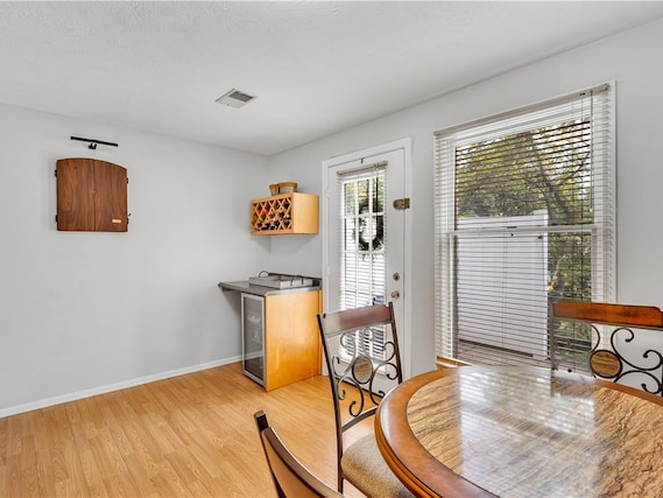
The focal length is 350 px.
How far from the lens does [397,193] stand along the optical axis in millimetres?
2820

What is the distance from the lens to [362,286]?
3.16m

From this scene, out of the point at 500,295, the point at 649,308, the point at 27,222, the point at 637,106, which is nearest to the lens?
the point at 649,308

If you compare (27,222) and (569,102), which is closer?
(569,102)

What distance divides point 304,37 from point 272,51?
24 cm

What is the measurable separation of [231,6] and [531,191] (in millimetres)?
1873

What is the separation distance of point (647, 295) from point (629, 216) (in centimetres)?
40

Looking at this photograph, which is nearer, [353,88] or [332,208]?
[353,88]

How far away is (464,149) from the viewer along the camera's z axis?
2.41 meters

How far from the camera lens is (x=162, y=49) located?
1980 mm

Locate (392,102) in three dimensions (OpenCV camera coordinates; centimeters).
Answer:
(46, -111, 266)

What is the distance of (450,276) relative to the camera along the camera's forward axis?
2485 mm

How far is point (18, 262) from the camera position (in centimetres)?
282

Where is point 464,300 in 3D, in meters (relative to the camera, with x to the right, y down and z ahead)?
(0.92, 0.35, 2.40)

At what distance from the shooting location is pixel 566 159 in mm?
1929

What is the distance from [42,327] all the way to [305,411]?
2225mm

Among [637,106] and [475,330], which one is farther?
[475,330]

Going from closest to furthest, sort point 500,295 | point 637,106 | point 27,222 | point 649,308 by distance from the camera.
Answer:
1. point 649,308
2. point 637,106
3. point 500,295
4. point 27,222

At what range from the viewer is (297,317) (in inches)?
135

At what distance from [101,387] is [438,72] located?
146 inches

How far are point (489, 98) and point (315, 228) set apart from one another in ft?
6.41

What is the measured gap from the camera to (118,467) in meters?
2.12

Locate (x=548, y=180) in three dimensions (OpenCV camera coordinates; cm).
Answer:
(126, -40, 200)
